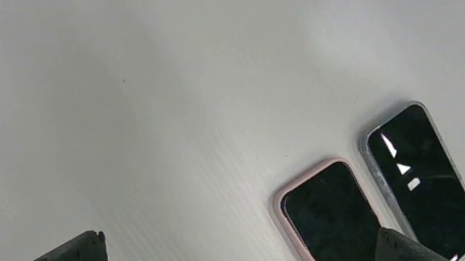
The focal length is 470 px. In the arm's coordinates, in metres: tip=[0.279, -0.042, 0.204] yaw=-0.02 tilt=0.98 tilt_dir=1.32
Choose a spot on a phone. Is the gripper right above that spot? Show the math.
Phone: at (404, 150)
Where the gripper would land: (156, 223)
Gap right in the image: about 0.212 m
Gap up in the image: about 0.059 m
Image right, in the arm's axes = (cos(yaw), sin(yaw)) = (cos(-0.02), sin(-0.02)) = (1.000, -0.020)
Image up, in the arm's axes = (-sin(yaw), cos(yaw)) = (0.020, 1.000)
Move = gap right * image right + gap up * image up = 0.212 * (1.000, -0.020) + 0.059 * (0.020, 1.000) = (0.213, 0.055) m
New position = tip + move = (0.279, -0.042) + (0.213, 0.055) = (0.492, 0.013) m
Distance to move = sqrt(0.213^2 + 0.055^2) = 0.220 m
Lined up (within 0.02 m)? 0.220 >= 0.02, so no
